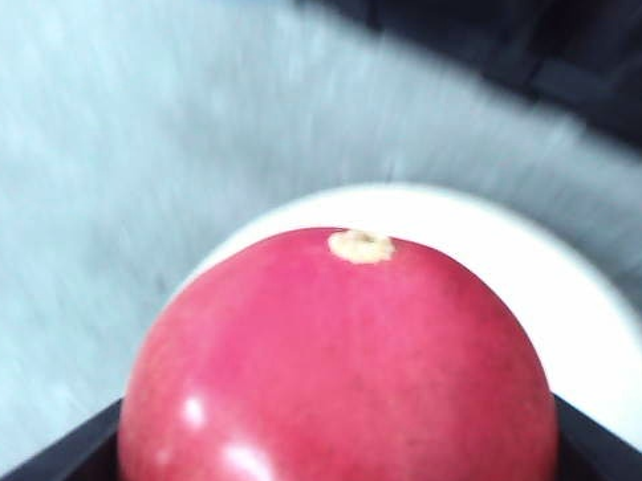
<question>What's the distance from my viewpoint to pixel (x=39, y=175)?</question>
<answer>13.8 inches</answer>
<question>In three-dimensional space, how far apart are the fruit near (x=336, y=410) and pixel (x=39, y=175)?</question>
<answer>12.7 inches</answer>
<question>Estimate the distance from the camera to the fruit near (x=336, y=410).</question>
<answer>3.0 inches</answer>
